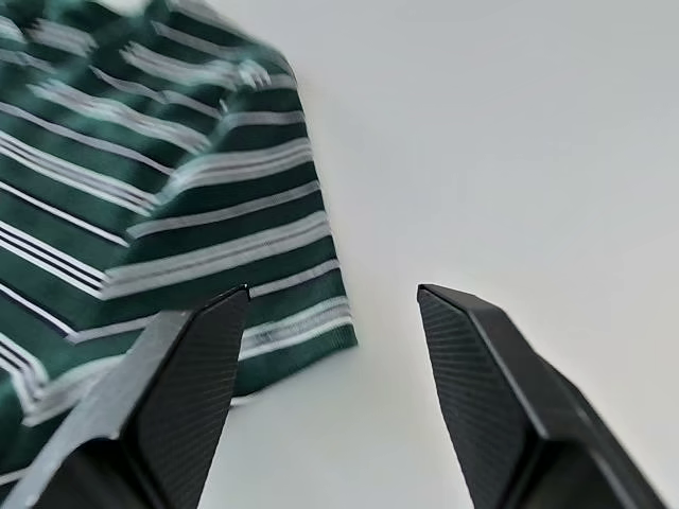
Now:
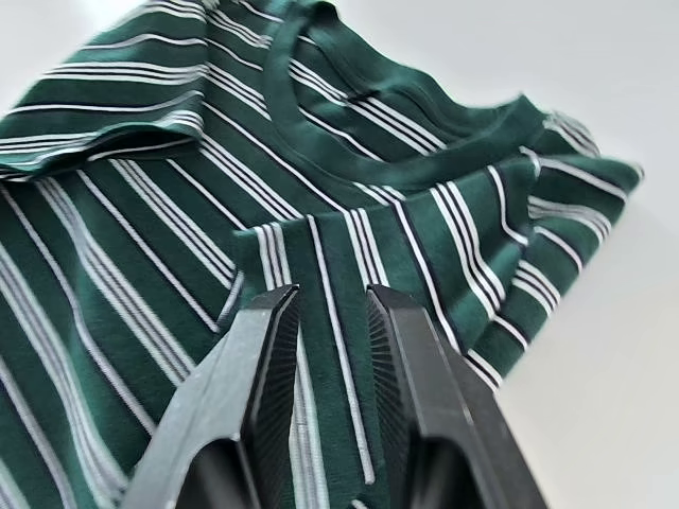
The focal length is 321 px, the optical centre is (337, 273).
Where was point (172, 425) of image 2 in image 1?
on the gripper
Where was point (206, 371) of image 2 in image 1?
on the gripper
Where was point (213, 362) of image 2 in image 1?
on the gripper
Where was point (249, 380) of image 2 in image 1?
on the gripper
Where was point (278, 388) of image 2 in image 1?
on the gripper
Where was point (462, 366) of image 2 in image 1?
on the gripper
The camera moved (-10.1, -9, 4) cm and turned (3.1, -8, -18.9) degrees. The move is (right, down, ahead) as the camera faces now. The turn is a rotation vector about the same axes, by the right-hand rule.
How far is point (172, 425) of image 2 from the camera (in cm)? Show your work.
Match in image 1: it moves with the camera, so can't triangulate
Estimated depth: about 5.5 cm
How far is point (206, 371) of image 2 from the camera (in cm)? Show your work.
Match in image 1: it moves with the camera, so can't triangulate
Estimated depth: about 6.2 cm
